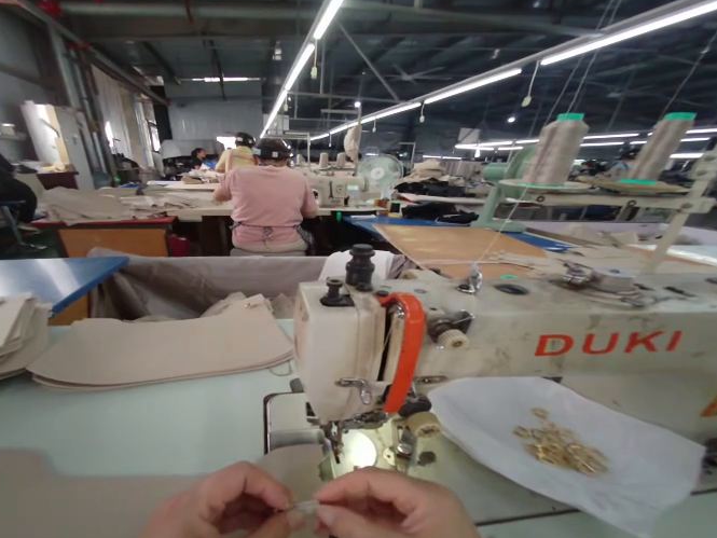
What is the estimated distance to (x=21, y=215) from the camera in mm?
2955

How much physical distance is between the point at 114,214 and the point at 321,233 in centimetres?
111.5

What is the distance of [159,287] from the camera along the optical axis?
3.204ft

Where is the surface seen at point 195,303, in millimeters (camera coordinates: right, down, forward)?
(-494, 140, 998)

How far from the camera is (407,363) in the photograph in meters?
0.179

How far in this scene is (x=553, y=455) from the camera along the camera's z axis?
333mm

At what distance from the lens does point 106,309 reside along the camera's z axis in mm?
921

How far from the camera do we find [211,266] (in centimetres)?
98.3

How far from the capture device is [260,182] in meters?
1.491

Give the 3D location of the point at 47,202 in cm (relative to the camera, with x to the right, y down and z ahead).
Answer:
(-137.1, -39.1, 141.2)

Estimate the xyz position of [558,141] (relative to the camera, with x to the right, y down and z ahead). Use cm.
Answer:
(28.1, -24.0, 54.8)

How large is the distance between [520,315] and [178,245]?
5.599 feet

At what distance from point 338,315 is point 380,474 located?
0.144m

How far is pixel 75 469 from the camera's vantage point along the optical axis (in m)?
0.244

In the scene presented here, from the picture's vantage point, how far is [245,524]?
0.670 ft

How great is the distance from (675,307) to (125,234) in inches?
69.49
